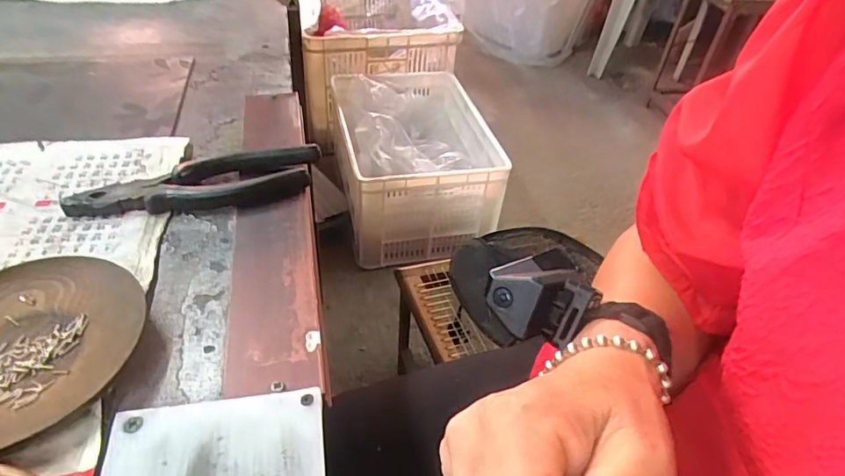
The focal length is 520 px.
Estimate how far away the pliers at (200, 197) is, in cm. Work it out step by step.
Opposite edges: (59, 200), (309, 172)
Physical size across the view ≈ 18.0 cm
Size in the image = √((309 − 59)² + (200 − 172)²) = 252 px
Distance from the camera = focal length × physical size / size in the image = 520 × 18.0 / 252 = 37.1 cm
